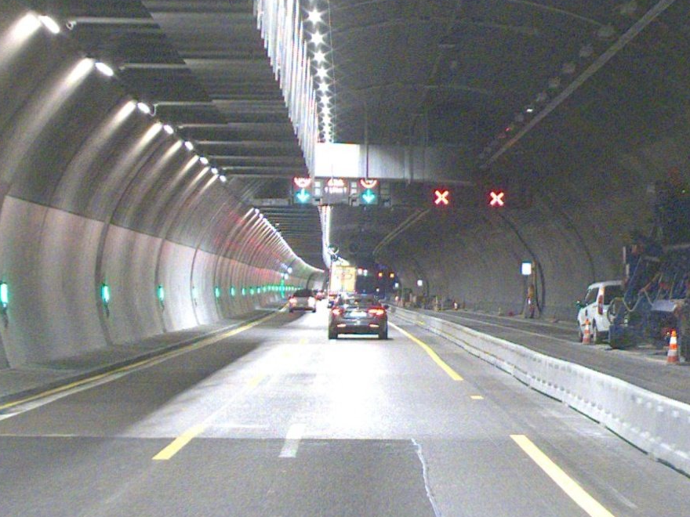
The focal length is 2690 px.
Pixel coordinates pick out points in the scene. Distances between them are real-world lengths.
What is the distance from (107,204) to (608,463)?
37.0 meters

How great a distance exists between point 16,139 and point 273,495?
23756 mm

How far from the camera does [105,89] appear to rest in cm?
4773

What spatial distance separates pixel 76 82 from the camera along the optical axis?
4438 cm

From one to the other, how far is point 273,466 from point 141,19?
17319mm

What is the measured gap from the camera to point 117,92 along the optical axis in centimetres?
4918

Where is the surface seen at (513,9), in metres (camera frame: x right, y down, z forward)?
(4.03, -5.93, 64.31)

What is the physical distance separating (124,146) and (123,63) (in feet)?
39.0

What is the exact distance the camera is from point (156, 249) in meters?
74.5

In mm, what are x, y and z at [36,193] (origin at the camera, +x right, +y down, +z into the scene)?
(-5398, -1132, 47171)

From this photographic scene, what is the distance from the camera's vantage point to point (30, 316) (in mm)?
47275

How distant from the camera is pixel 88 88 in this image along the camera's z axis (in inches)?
1815

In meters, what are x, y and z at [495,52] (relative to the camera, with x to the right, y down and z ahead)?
(4.27, -5.79, 76.30)

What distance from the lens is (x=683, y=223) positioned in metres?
73.4

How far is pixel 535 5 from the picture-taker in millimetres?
62340

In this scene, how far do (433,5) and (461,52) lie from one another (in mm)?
12445

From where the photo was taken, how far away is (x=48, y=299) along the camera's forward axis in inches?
1987
